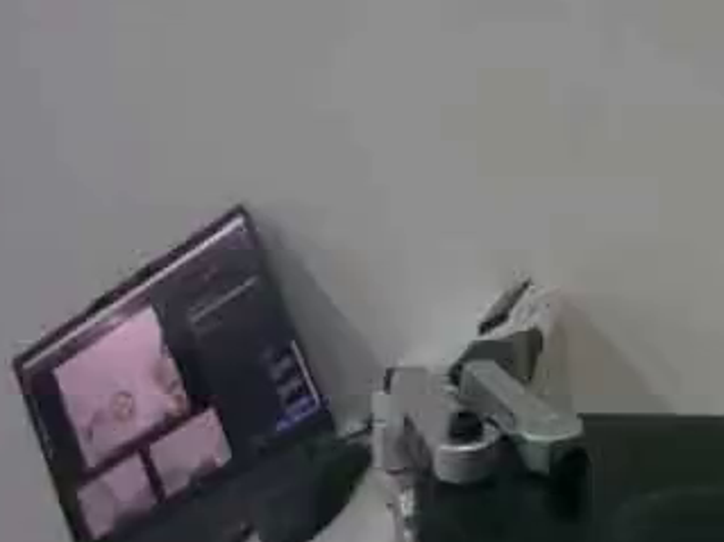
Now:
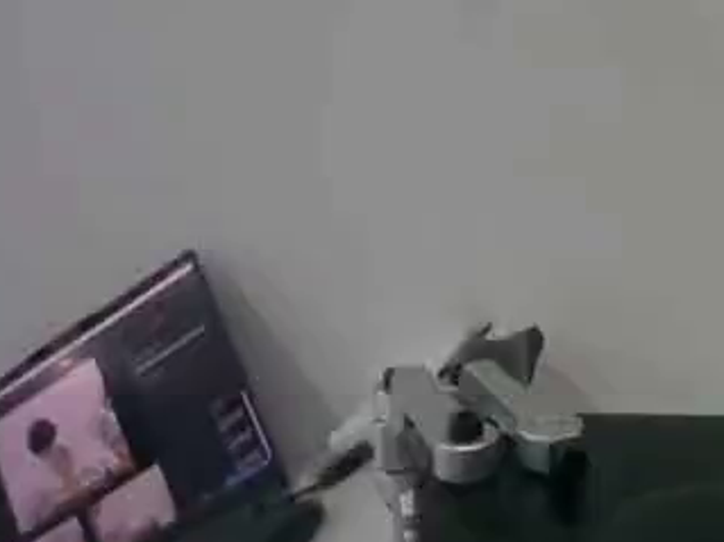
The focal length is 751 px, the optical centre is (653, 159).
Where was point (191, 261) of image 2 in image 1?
[241, 215]
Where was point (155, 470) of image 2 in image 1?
[210, 413]
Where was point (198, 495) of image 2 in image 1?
[250, 438]
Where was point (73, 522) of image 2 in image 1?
[136, 460]
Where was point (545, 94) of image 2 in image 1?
[585, 54]
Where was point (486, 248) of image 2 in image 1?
[526, 206]
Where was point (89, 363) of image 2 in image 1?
[148, 311]
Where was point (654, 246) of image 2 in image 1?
[691, 206]
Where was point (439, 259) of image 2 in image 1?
[479, 217]
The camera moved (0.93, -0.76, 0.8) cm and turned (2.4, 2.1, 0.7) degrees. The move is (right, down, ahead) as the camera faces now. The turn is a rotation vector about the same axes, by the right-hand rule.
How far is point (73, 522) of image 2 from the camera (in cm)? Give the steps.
Same point in image 1: (136, 460)
Lens distortion: small
With the camera's turn undone = (136, 460) rotated by (-2.4, -2.1, -0.7) degrees = (88, 513)
Shift in x = 88 - 73 = 15 px
Pixels from centre = 88 - 653 = -565 px
Depth = (focal length * move right - pixels from centre * move ahead) / shift = (751 * 0.93 - (-565) * 0.8) / 15 = (698.43 - (-452)) / 15 = 1150.43 / 15 = 76.7 cm
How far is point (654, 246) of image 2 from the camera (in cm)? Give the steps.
Same point in image 1: (691, 206)
Lens distortion: small
With the camera's turn undone = (691, 206) rotated by (-2.4, -2.1, -0.7) degrees = (664, 237)
Shift in x = 664 - 654 = 10 px
Pixels from centre = 664 - 653 = 11 px
Depth = (focal length * move right - pixels from centre * move ahead) / shift = (751 * 0.93 - 11 * 0.8) / 10 = (698.43 - 8.8) / 10 = 689.63 / 10 = 69.0 cm
